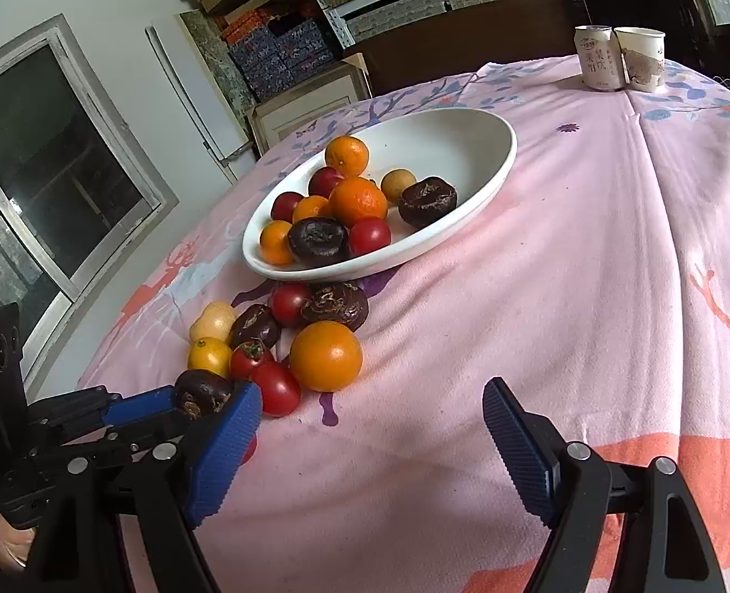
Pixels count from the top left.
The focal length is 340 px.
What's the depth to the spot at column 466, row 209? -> 7.2 inches
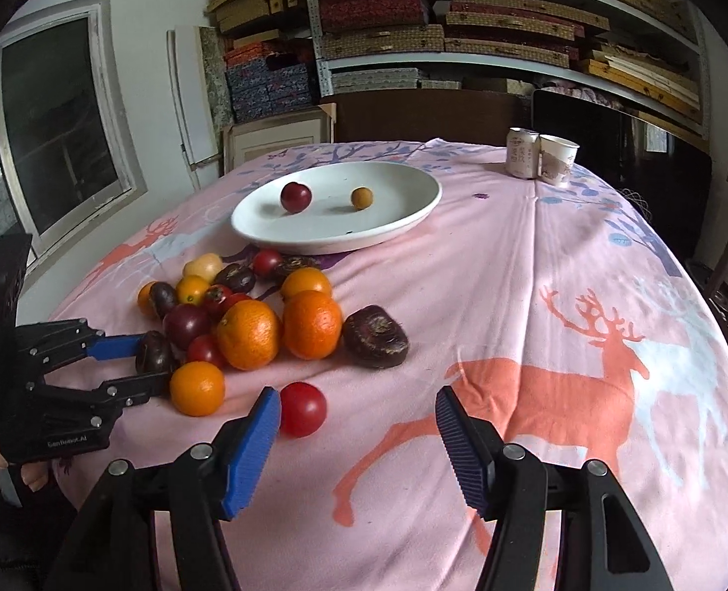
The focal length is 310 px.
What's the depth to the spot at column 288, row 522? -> 4.3 inches
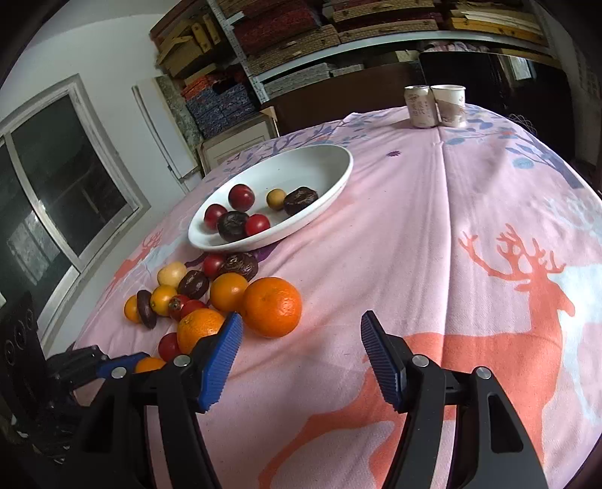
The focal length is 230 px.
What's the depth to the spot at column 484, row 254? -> 5.6 inches
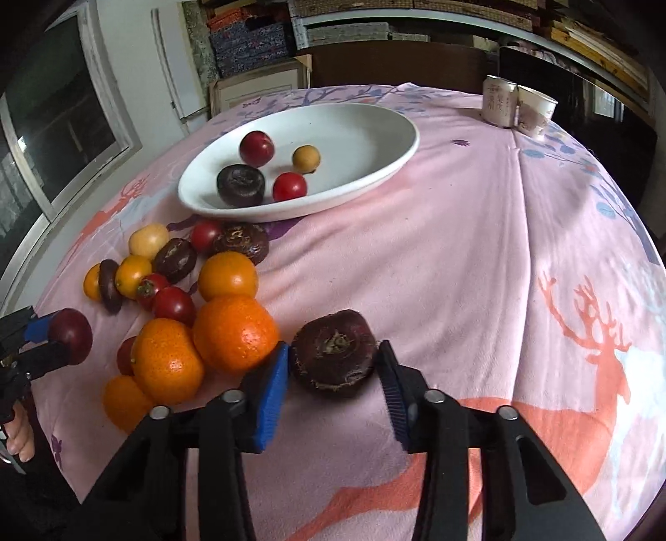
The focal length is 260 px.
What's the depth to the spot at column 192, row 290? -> 6.8 inches
